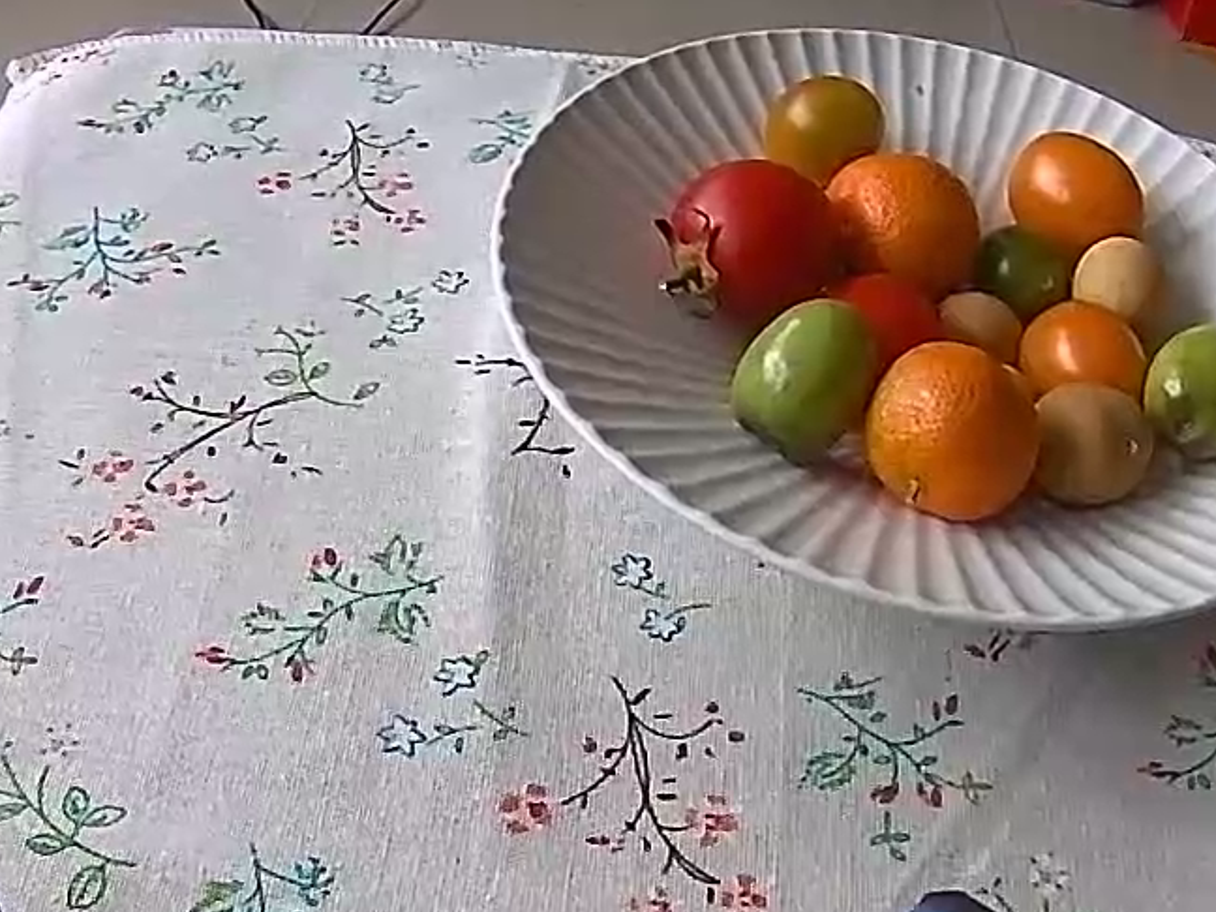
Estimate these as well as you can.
Estimate the distance from the camera to the floral cloth at [456, 851].

25.2 centimeters

width of the green fruit at [811, 368]?

2.6 centimeters

what is distance of the white plate to the camera

28.6 centimeters

Tell me the distance from the viewpoint to the green fruit at [811, 368].

26.6 centimeters

